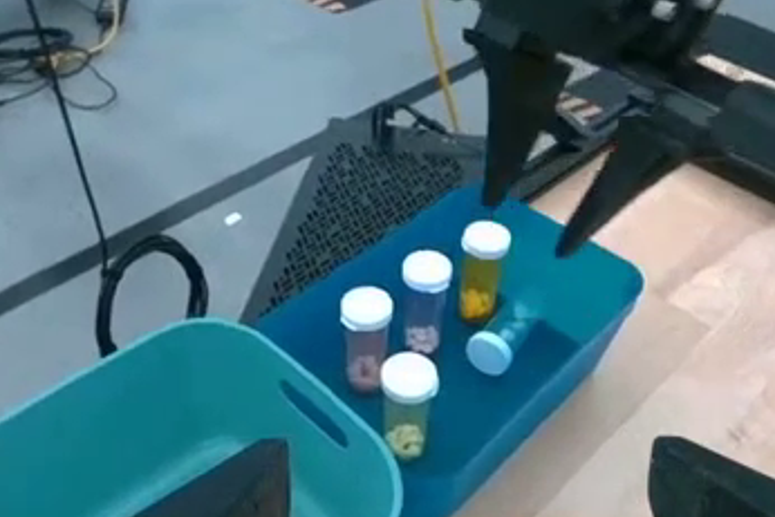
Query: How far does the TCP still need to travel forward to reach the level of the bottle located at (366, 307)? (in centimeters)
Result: Something like 25.6 centimeters.
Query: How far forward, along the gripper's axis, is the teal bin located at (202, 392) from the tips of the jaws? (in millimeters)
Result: 231 millimeters or so.
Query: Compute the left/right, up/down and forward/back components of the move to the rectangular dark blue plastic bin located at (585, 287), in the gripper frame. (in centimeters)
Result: The fingertips will meet the rectangular dark blue plastic bin located at (585, 287) after a gripper-frame move of 9.1 centimeters to the right, 5.5 centimeters down and 31.0 centimeters forward.
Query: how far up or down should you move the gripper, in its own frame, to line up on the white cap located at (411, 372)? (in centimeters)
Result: The TCP, moving up or down in the end effector's frame to center on the white cap located at (411, 372), needs to go 7.2 centimeters down.
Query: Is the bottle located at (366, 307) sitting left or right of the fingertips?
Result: Left, judging by the image.
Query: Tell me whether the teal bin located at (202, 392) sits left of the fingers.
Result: Yes
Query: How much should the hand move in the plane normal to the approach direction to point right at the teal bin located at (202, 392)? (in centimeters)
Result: Aligning the claw with the teal bin located at (202, 392) in the tool frame takes 11.2 centimeters to the left and 8.8 centimeters down.
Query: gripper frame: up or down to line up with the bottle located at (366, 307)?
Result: In the gripper's own frame, the vertical direction toward the bottle located at (366, 307) is down.
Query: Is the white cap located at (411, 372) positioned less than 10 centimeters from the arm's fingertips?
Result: No
